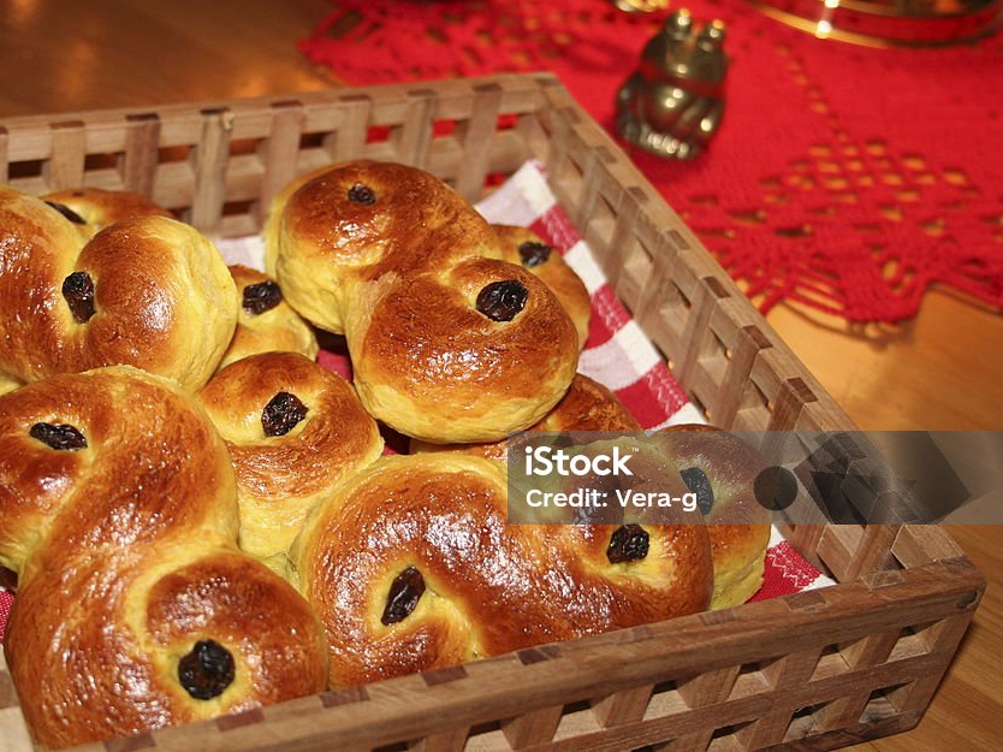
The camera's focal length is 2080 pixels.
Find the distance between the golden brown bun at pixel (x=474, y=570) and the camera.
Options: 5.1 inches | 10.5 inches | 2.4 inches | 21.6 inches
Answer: 21.6 inches
